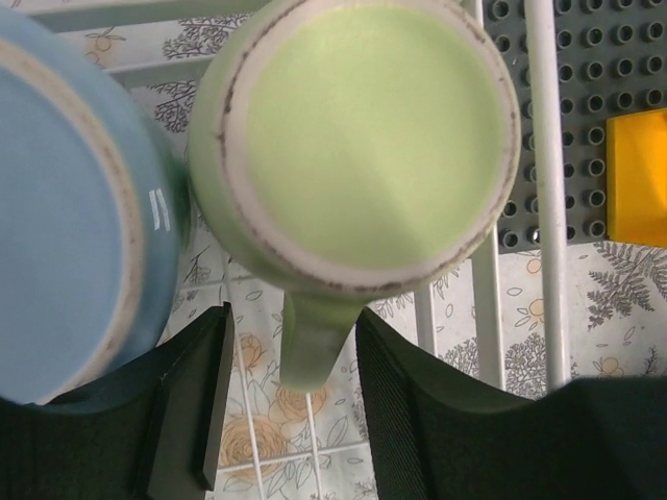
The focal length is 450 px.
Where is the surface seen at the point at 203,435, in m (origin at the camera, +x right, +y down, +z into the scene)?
(-0.029, 0.041, 0.096)

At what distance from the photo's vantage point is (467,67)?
3.24 inches

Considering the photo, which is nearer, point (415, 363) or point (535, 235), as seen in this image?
point (415, 363)

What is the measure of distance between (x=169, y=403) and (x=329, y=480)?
0.687 ft

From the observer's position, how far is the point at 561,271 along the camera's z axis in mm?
98

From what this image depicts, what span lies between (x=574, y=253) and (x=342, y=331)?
0.204 meters

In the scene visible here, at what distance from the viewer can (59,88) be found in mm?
84

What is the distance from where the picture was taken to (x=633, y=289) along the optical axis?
0.883 ft

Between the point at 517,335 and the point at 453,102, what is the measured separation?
0.209m

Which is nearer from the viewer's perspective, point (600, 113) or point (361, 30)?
point (361, 30)

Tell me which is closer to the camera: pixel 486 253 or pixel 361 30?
pixel 361 30

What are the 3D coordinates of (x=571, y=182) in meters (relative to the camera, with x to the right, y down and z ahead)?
(0.123, -0.035, 0.243)

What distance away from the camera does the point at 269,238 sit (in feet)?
0.263

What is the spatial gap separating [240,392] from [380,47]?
20.2 cm

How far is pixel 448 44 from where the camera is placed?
0.265 ft

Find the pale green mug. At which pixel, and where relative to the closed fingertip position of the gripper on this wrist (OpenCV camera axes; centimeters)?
(366, 134), offset (2.0, -4.1, -6.9)

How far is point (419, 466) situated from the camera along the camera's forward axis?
0.061 m

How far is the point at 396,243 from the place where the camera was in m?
0.084
